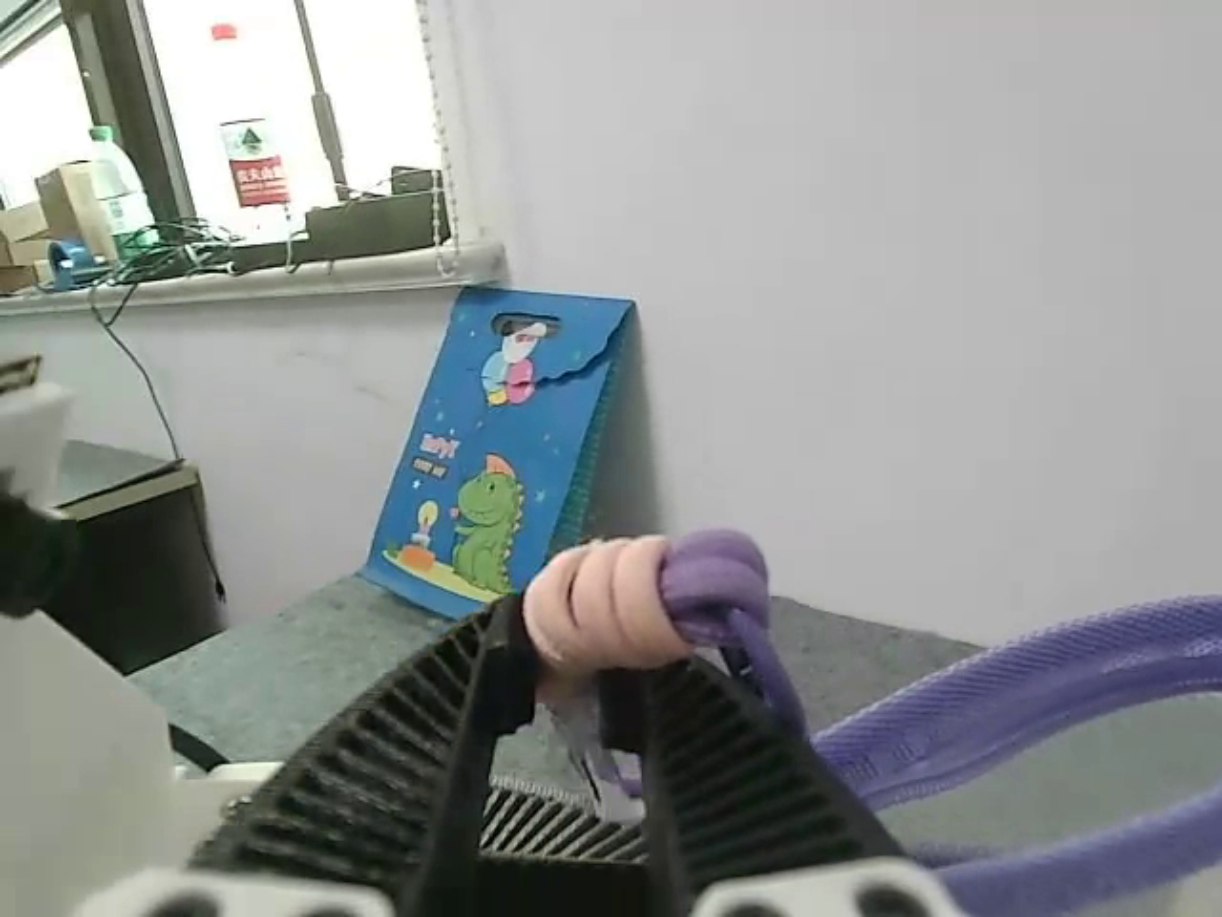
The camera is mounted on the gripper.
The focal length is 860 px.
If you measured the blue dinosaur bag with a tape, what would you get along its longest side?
0.262 metres
